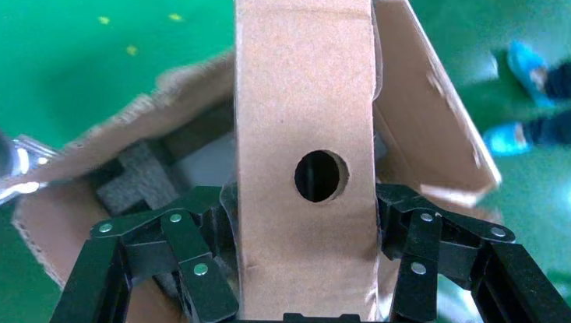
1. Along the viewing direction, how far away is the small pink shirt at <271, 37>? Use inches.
I can't spot any small pink shirt.
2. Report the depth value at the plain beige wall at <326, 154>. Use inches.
No plain beige wall in view, so I can't say.
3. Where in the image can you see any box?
<304, 103>
